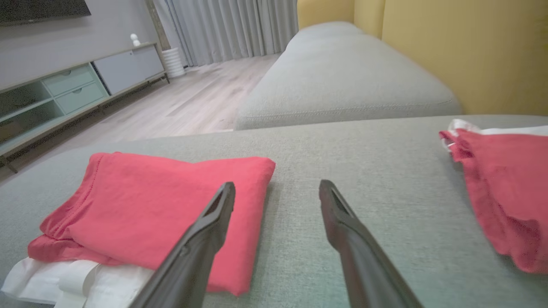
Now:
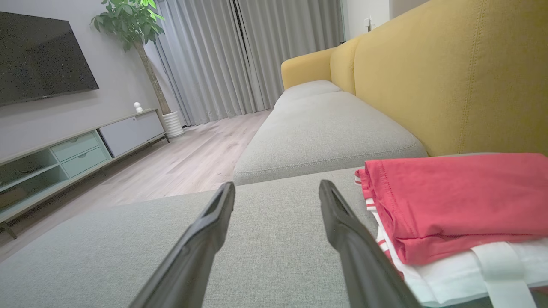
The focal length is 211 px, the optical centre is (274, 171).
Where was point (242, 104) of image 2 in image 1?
[249, 44]
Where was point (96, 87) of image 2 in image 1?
[88, 13]
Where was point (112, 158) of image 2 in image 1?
[109, 96]
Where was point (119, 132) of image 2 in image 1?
[115, 68]
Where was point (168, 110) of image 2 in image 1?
[168, 46]
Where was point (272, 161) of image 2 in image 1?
[282, 106]
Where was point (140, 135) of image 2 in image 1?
[138, 73]
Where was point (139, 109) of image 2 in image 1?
[136, 42]
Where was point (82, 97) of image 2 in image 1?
[73, 24]
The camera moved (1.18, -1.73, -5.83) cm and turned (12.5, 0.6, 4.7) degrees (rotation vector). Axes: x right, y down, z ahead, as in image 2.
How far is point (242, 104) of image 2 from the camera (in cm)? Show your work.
Match in image 1: (249, 44)
Lens distortion: small
Without the rotation = (249, 44) rotated by (-12.5, -0.6, -4.7) degrees = (242, 102)
Disparity in y = 102 - 104 = -2 px, too small to triangulate
Depth by eye ~ 368.5 cm
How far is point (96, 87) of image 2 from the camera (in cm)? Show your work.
Match in image 1: (88, 13)
Lens distortion: too large to triangulate
Depth by eye ~ 227.6 cm
